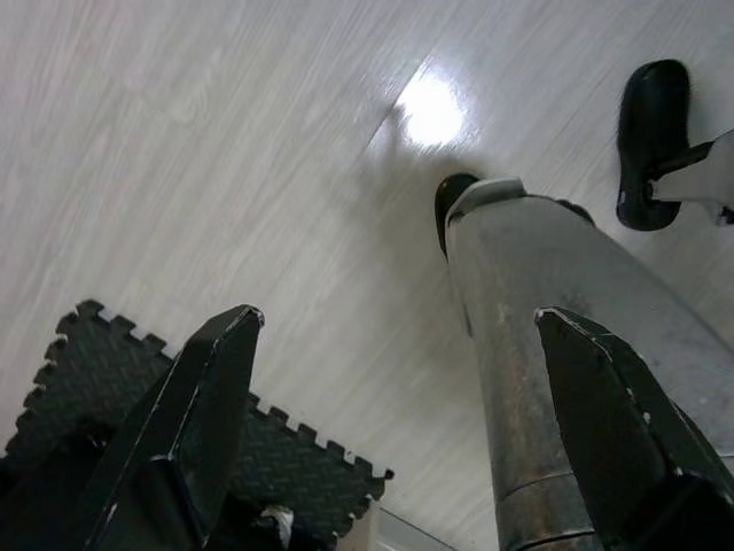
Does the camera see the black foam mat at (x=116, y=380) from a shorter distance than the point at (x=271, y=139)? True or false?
false
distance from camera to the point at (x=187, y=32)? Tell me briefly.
Approximately 54.7 cm.
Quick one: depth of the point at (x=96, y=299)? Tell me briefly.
About 66.8 cm from the camera.
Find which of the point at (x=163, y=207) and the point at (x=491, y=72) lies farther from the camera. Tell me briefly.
The point at (x=163, y=207), I'd say.
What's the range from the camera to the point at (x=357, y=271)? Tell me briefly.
62.6 cm or so.
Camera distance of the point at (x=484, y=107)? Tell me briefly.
54.7 cm, roughly.
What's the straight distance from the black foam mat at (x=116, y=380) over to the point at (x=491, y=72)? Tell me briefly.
Roughly 66.9 cm in a straight line.
